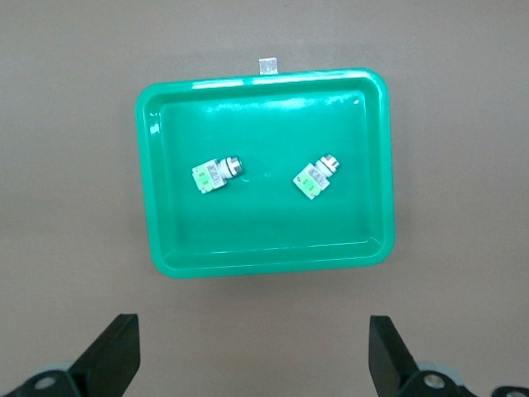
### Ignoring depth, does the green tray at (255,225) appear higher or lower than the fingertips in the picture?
In the picture, the green tray at (255,225) appears higher than the fingertips.

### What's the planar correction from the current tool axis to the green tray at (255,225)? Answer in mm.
Go 26 millimeters to the left and 41 millimeters down.

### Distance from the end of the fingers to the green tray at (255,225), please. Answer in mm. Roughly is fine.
The fingertips are 392 millimeters from the green tray.

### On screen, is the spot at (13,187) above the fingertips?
Yes.

